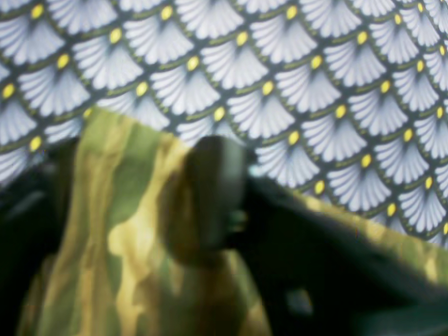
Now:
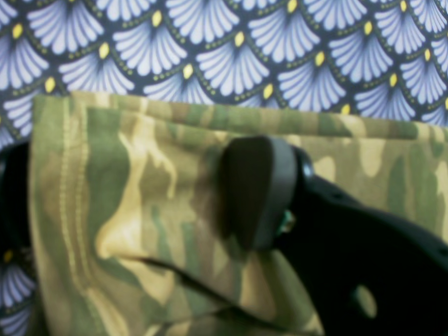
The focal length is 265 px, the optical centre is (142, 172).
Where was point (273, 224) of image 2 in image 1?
on the gripper
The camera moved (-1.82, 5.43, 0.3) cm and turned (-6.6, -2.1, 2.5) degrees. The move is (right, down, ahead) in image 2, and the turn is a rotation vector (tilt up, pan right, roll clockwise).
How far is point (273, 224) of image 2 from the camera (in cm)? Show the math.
In image 1: it moves with the camera, so can't triangulate
Estimated depth: about 8.1 cm
